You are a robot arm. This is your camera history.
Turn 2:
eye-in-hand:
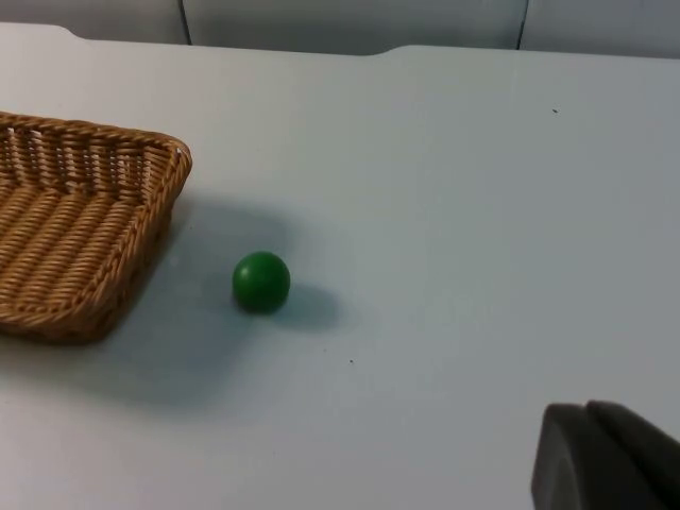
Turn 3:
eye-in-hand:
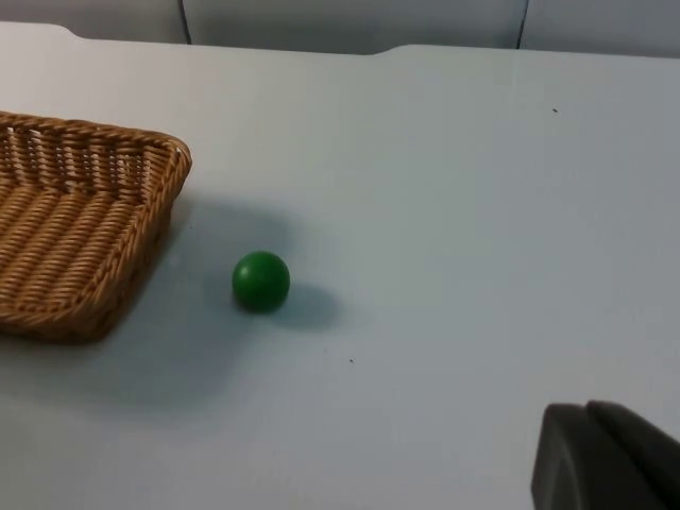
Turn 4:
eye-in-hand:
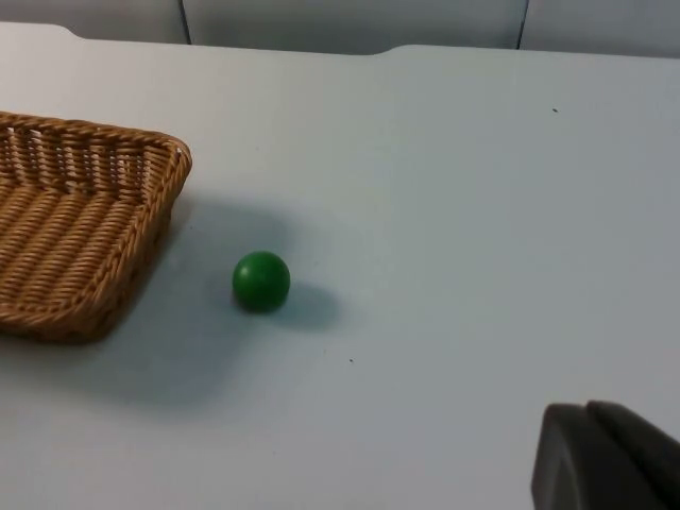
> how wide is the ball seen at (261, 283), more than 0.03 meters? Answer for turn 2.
yep
